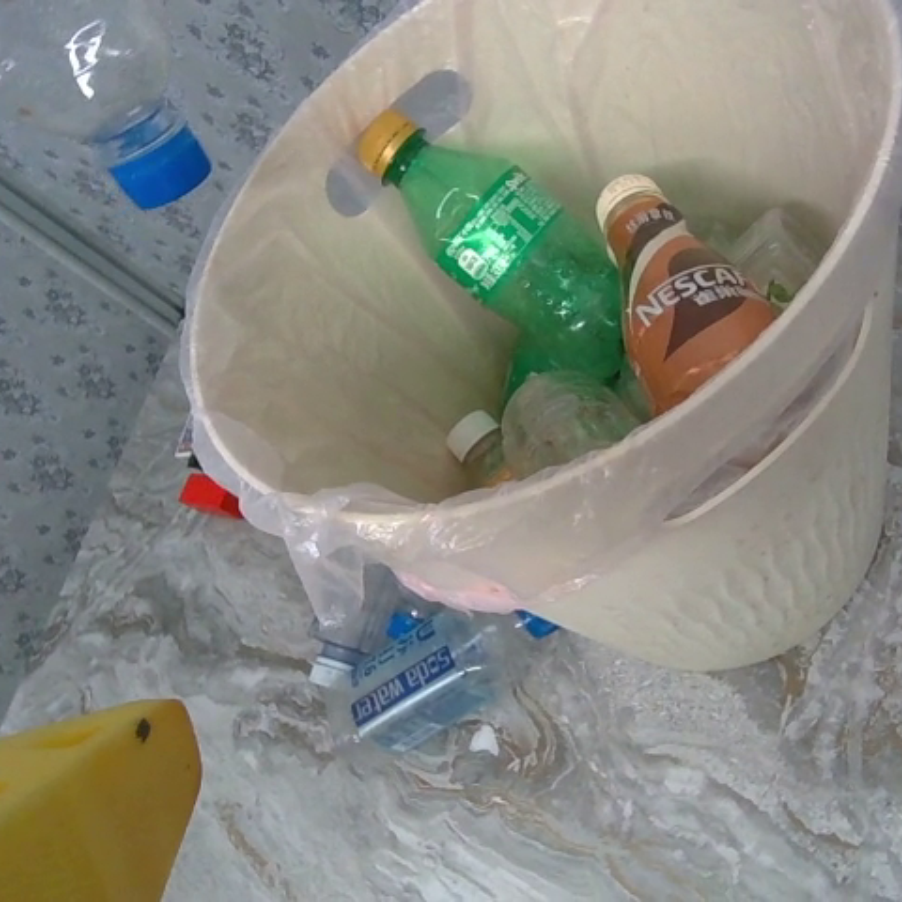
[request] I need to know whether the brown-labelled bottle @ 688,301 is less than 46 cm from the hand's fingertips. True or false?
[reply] true
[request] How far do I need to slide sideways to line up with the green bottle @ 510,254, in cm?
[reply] left 1.8 cm
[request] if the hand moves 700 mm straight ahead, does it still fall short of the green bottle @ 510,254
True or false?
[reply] false
